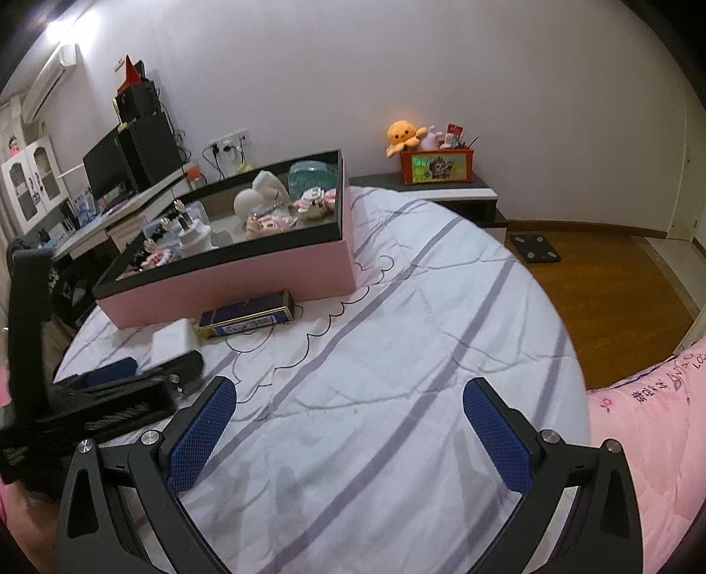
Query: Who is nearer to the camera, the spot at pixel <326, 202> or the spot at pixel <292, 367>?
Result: the spot at pixel <292, 367>
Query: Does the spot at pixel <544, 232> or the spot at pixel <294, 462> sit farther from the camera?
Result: the spot at pixel <544, 232>
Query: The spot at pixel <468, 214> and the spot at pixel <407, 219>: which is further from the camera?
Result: the spot at pixel <468, 214>
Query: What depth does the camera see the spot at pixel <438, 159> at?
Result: 101.6 cm
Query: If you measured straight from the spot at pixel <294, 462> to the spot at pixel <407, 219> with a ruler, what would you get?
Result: 23.6 cm
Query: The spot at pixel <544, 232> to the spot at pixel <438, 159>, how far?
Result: 97.0 cm
